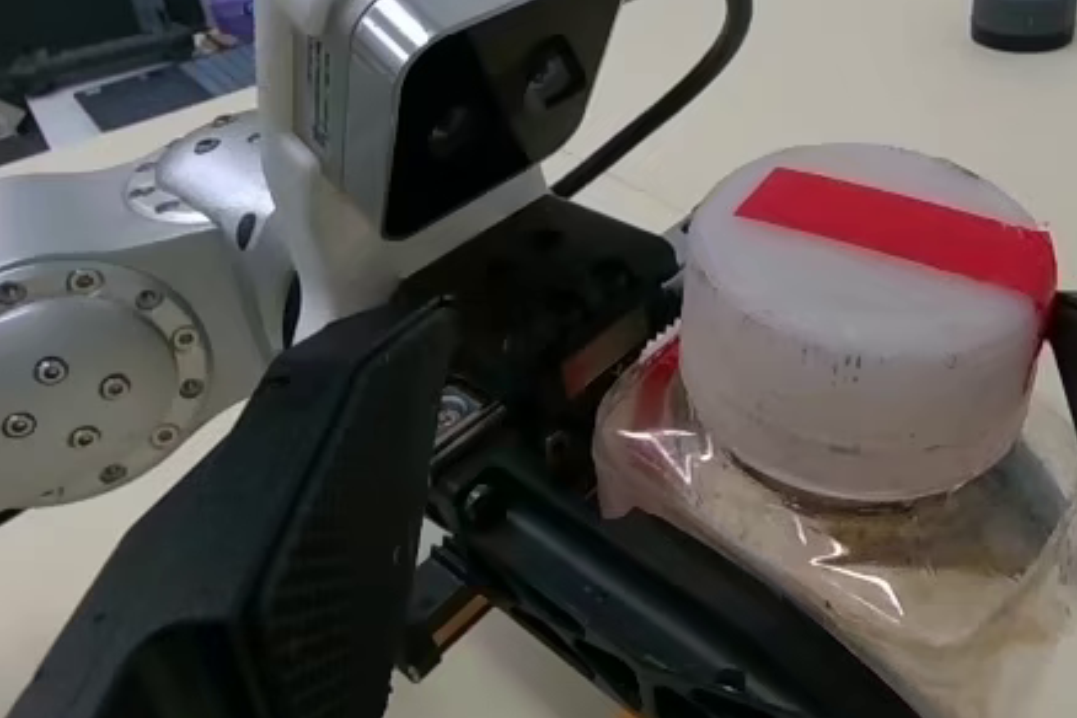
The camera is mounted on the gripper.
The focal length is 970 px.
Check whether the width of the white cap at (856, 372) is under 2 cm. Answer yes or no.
no

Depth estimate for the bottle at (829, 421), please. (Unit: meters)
~0.10 m

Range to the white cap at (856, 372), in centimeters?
~9 cm

